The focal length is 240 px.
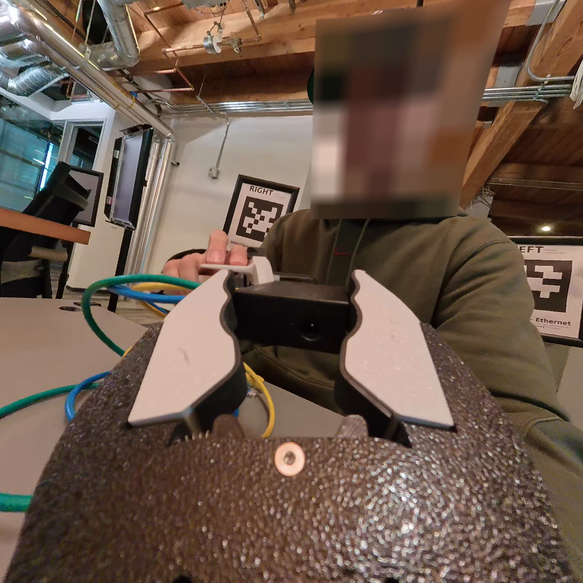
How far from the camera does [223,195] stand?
324.4 cm

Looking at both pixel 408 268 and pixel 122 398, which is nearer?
pixel 122 398

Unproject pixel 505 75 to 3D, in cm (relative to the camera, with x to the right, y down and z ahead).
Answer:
(197.9, -199.6, 226.3)

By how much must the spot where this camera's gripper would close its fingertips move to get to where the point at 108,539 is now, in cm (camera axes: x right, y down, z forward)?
(-2.9, 5.1, -10.4)

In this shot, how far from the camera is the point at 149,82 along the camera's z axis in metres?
3.358

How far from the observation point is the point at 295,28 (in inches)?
87.36

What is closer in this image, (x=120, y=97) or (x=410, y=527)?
(x=410, y=527)

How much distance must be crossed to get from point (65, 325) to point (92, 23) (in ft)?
13.550

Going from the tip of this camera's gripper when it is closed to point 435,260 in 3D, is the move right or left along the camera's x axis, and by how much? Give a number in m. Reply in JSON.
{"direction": "right", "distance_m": 0.222}

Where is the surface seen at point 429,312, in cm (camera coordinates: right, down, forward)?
(21.0, 3.2, 37.2)

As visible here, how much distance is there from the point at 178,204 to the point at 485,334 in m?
3.913

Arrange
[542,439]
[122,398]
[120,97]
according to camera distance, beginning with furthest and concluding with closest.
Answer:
[120,97], [542,439], [122,398]

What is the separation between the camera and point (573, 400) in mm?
2597

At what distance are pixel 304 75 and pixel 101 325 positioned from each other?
11.895 feet

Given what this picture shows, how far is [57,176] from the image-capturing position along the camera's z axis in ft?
2.773

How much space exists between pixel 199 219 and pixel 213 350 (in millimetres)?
3630

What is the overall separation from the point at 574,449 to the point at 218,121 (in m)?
4.251

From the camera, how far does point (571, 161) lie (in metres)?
3.203

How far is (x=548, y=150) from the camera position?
310.0 cm

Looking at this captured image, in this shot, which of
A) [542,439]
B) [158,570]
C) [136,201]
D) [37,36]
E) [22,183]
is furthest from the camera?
[22,183]

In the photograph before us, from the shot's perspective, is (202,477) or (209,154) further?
(209,154)

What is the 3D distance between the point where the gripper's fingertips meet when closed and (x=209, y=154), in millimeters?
3929

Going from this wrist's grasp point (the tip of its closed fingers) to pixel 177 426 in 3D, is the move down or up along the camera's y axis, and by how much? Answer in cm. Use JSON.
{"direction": "down", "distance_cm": 4.3}

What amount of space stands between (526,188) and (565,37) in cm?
277.0

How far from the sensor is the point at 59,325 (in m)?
0.389

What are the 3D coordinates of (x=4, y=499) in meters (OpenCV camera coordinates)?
(-0.151, 0.109, 0.128)

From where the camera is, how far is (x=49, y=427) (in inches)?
7.67
